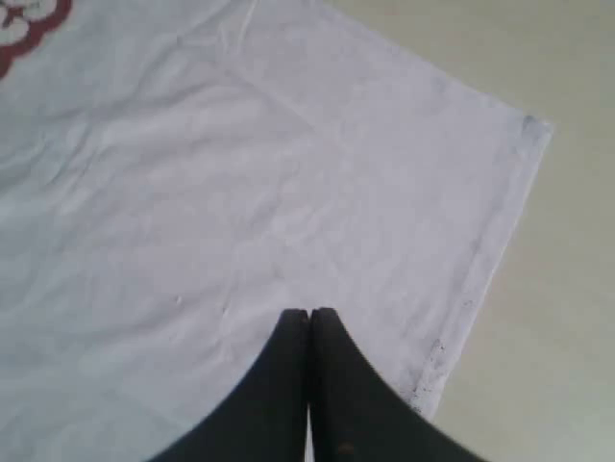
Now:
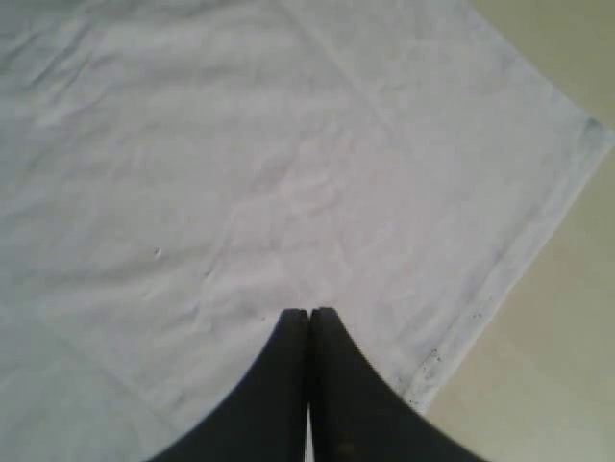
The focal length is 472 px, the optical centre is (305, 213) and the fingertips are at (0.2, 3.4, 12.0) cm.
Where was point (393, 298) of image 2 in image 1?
[390, 300]
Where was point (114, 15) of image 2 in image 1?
[110, 114]
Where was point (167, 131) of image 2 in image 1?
[168, 198]
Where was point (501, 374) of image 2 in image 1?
[502, 353]
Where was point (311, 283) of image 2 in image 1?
[316, 301]
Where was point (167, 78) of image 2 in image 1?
[162, 155]
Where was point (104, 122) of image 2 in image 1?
[114, 201]
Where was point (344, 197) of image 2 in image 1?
[328, 222]
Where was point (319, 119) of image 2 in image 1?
[294, 163]
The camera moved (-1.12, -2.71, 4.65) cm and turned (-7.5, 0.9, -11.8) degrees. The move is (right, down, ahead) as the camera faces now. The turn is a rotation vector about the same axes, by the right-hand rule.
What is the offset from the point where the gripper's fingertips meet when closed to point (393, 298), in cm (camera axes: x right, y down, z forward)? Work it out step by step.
Match in image 1: (390, 300)
Lens distortion: small
With the camera's turn undone = (390, 300) rotated by (7.5, -0.9, 11.8) degrees = (368, 252)
Disparity in y = 252 - 298 = -46 px
Pixels from centre = 252 - 213 = 39 px
Depth = (focal length * move down - pixels from centre * move ahead) / disparity = (472 * (-2.71) - 39 * 4.65) / (-46) = (-1279.12 - 181.35) / (-46) = -1460.47 / (-46) = 31.7 cm
Right of the camera = (x - centre x) * depth / focal length = (393 - 305) * 31.7 / 472 = 5.9 cm
Down from the camera = (y - centre y) * depth / focal length = (298 - 213) * 31.7 / 472 = 5.7 cm
From the fingertips = (right, down, depth) - fingertips = (5.9, 5.7, 31.7) - (0.2, 3.4, 12.0) = (5.7, 2.3, 19.7) cm
Would closing now pinch that exact spot? no
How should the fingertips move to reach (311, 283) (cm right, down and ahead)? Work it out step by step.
Match in image 1: (316, 301)
Lens distortion: small
With the camera's turn undone = (316, 301) rotated by (7.5, -0.9, 11.8) degrees = (297, 238)
Disparity in y = 238 - 283 = -45 px
Pixels from centre = 238 - 213 = 25 px
Depth = (focal length * move down - pixels from centre * move ahead) / disparity = (472 * (-2.71) - 25 * 4.65) / (-45) = (-1279.12 - 116.25) / (-45) = -1395.37 / (-45) = 31.0 cm
Right of the camera = (x - centre x) * depth / focal length = (311 - 305) * 31.0 / 472 = 0.4 cm
Down from the camera = (y - centre y) * depth / focal length = (283 - 213) * 31.0 / 472 = 4.6 cm
From the fingertips = (right, down, depth) - fingertips = (0.4, 4.6, 31.0) - (0.2, 3.4, 12.0) = (0.2, 1.2, 19.0) cm
Would closing now pinch that exact spot? no
